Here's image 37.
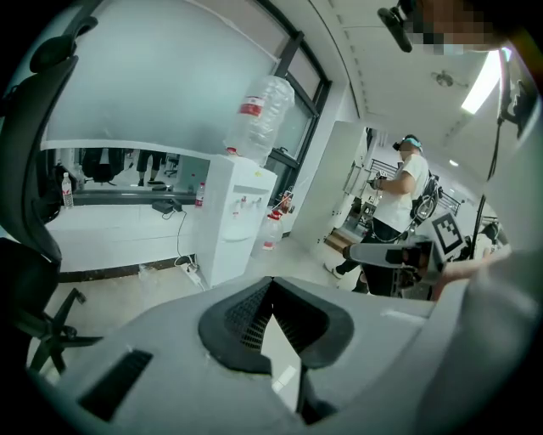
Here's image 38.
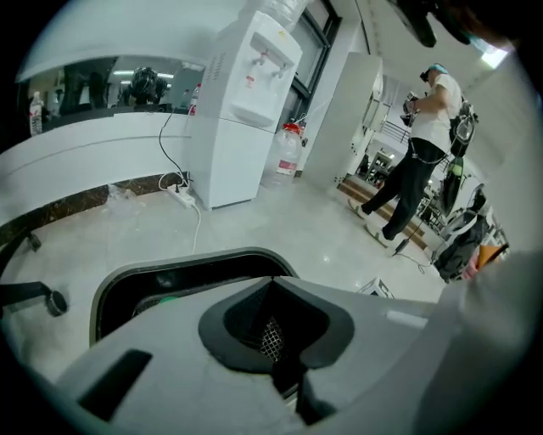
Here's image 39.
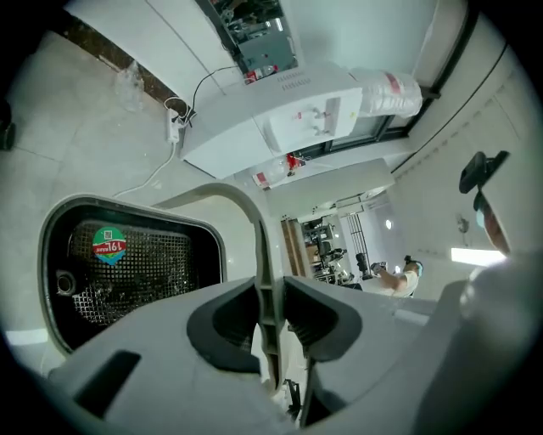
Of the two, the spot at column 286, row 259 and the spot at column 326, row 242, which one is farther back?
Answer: The spot at column 326, row 242
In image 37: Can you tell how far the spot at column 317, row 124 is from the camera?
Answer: ~1.61 m
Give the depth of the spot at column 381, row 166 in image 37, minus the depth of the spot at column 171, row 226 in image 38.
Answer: 4.82 m
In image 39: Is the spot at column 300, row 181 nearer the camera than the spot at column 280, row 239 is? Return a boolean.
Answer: True
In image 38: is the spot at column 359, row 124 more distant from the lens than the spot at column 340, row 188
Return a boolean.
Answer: False
